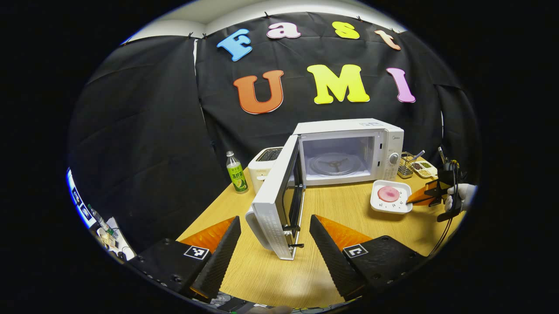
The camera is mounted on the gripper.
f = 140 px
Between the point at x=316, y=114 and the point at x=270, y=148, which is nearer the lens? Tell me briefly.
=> The point at x=270, y=148 sits closer.
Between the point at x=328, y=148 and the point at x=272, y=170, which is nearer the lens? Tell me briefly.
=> The point at x=272, y=170 sits closer.
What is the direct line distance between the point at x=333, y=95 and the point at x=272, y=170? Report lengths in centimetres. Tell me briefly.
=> About 71.4 centimetres apart.
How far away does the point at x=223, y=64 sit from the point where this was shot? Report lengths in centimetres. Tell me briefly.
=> 63.6 centimetres, roughly.
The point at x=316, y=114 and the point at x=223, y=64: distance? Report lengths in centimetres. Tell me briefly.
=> I'd say 70.3 centimetres.
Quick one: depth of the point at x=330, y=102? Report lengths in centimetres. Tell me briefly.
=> Roughly 70.9 centimetres.
